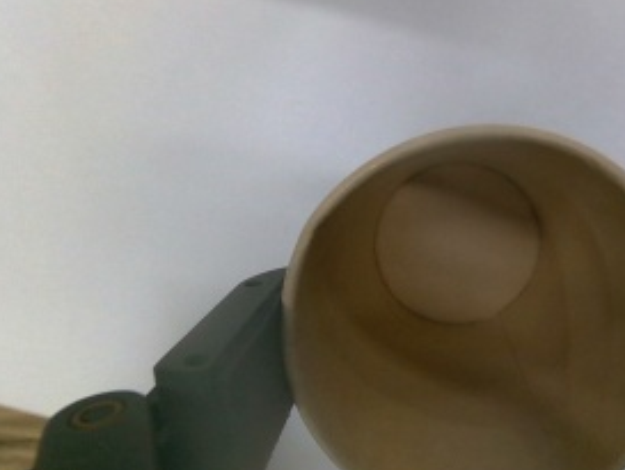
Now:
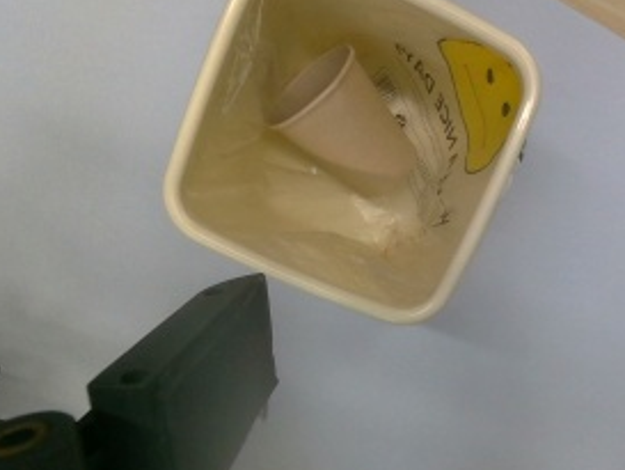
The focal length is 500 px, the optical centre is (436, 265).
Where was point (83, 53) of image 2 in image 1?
out of view
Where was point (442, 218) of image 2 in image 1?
out of view
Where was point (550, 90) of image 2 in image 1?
out of view
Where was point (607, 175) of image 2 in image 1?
out of view
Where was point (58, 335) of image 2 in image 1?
out of view
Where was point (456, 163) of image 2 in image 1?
out of view
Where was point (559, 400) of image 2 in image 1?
out of view
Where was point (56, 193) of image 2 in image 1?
out of view
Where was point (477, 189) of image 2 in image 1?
out of view
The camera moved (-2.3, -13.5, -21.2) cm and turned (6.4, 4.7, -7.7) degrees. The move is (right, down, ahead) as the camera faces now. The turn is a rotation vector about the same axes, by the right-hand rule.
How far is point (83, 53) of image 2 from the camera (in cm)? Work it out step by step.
In image 1: out of view, so can't triangulate
Estimated depth ≈ 36.1 cm
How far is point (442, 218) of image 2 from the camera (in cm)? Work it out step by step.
In image 1: out of view, so can't triangulate
Estimated depth ≈ 32.5 cm
